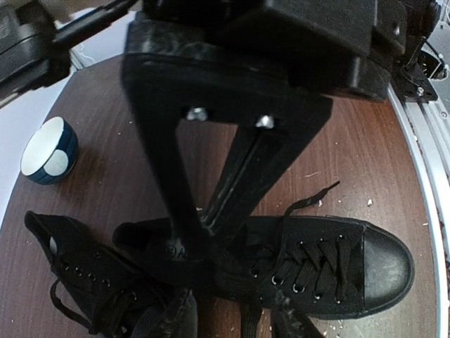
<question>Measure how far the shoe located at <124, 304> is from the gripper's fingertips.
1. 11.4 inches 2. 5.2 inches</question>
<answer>2.</answer>
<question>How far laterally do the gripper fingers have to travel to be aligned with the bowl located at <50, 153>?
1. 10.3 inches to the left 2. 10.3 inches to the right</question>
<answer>1.</answer>
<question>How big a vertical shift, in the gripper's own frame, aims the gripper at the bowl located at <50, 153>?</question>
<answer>0.2 inches up</answer>
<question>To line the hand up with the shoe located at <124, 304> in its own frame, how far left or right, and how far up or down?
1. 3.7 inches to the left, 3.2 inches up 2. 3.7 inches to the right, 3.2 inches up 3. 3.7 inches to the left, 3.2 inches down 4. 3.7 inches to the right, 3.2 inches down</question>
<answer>3.</answer>
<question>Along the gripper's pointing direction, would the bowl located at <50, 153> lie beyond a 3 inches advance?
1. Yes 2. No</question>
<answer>1.</answer>
